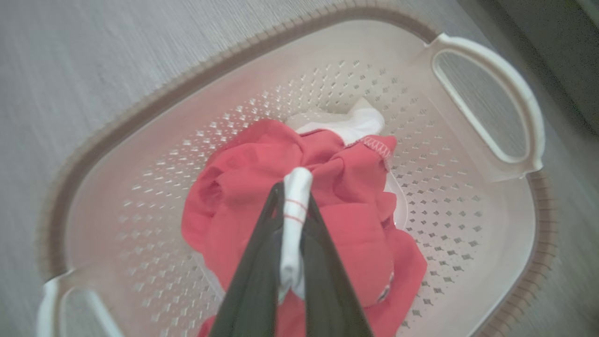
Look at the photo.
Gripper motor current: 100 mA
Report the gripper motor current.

100 mA

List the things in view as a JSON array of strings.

["basket", "red cloth", "white cloth", "gripper", "floor"]

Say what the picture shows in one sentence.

Dark gripper fingers are at a narrow white piece with a thin red stripe above a pale perforated basket holding red and white cloth on a grey floor.

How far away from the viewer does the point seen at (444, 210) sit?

210 millimetres or so.

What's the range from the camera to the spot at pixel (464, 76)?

Looks like 378 millimetres.

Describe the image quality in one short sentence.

The image is hazy and low in contrast, with soft focus.

